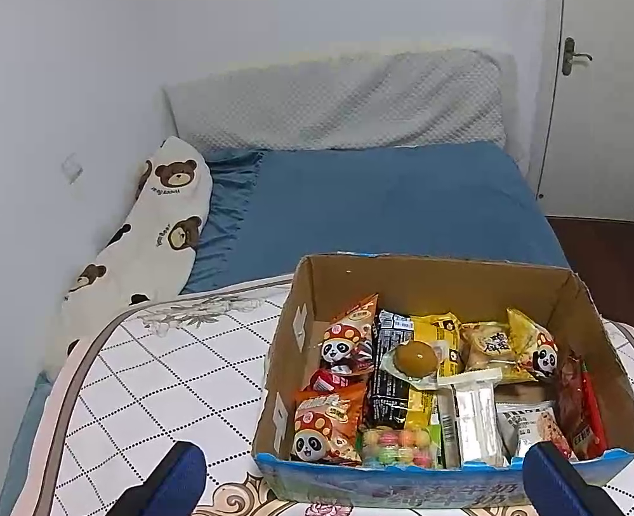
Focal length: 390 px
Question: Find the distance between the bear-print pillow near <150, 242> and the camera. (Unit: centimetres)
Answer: approximately 144.3 centimetres

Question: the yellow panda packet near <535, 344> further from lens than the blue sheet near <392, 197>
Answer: no

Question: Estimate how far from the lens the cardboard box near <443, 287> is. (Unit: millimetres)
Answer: approximately 434 millimetres

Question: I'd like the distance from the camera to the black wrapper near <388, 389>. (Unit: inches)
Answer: approximately 14.5 inches

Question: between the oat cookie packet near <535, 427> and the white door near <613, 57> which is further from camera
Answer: the white door

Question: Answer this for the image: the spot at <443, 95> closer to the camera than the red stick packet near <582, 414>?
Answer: no

